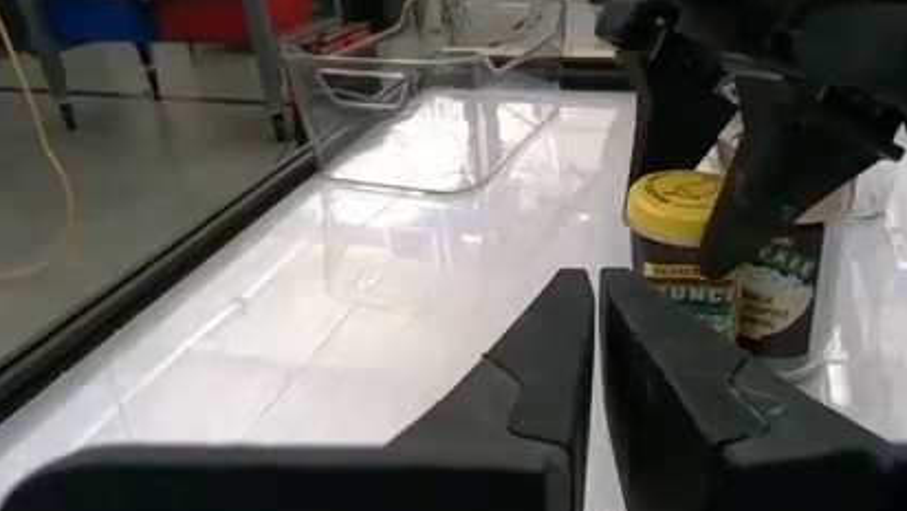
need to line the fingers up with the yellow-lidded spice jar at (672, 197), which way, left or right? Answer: right
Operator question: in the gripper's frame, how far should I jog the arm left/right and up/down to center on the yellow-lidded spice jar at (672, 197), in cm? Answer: 4 cm right; 5 cm down
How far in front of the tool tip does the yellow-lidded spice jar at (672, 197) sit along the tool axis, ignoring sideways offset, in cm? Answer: around 16 cm
